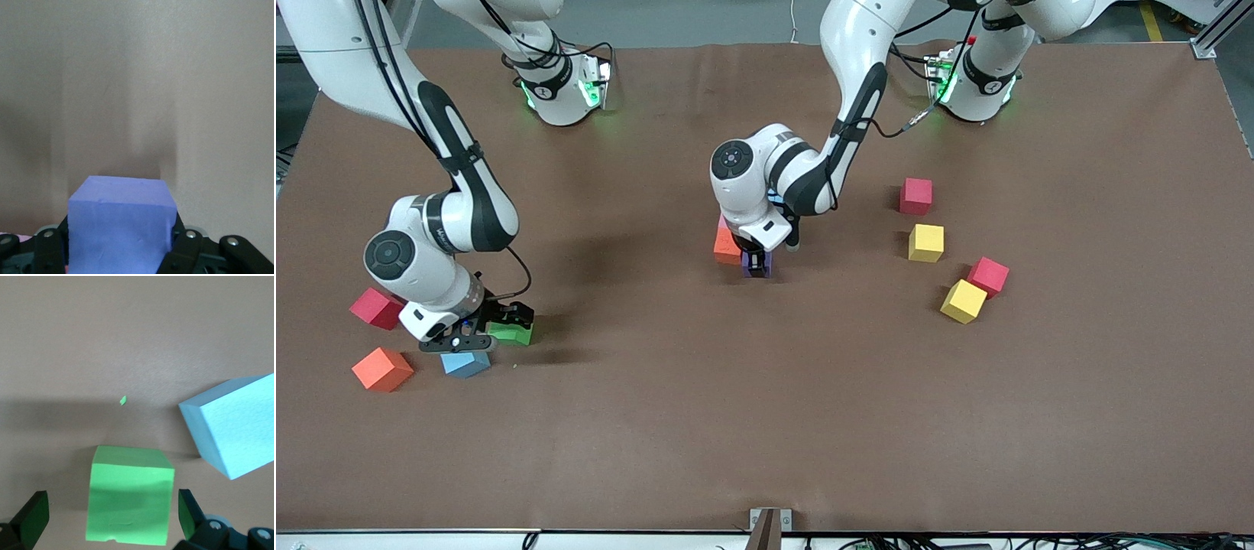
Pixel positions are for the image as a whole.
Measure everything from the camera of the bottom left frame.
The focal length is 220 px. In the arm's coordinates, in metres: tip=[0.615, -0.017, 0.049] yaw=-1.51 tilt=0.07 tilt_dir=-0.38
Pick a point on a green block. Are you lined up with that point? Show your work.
Green block: pixel (130, 501)
Where the gripper would land: (113, 494)
Offset right in the picture ≈ 0.013 m
Offset up in the picture ≈ -0.004 m
Picture right, in the arm's axes = (cos(yaw), sin(yaw)) = (cos(-1.51), sin(-1.51)) = (0.061, -0.998)
Picture up, in the arm's axes = (-sin(yaw), cos(yaw)) = (0.998, 0.061)
Move = offset right · picture right + offset up · picture up = 0.013 · (0.061, -0.998) + (-0.004) · (0.998, 0.061) = (-0.003, -0.013) m
New position = tip + move = (0.615, -0.017) + (-0.003, -0.013) = (0.612, -0.030) m
Distance to move = √((-0.003)² + (-0.013)²) = 0.013 m
Lined up (within 0.02 m)? 0.013 < 0.02, so yes
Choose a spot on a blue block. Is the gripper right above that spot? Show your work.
Blue block: pixel (241, 425)
Where the gripper would land: (113, 494)
Offset right in the picture ≈ 0.093 m
Offset up in the picture ≈ 0.050 m
Picture right, in the arm's axes = (cos(yaw), sin(yaw)) = (cos(-1.51), sin(-1.51)) = (0.061, -0.998)
Picture up, in the arm's axes = (-sin(yaw), cos(yaw)) = (0.998, 0.061)
Move = offset right · picture right + offset up · picture up = 0.093 · (0.061, -0.998) + 0.050 · (0.998, 0.061) = (0.056, -0.090) m
New position = tip + move = (0.615, -0.017) + (0.056, -0.090) = (0.671, -0.107) m
Distance to move = √(0.056² + (-0.090)²) = 0.106 m
Lined up (within 0.02 m)? 0.106 ≥ 0.02, so no
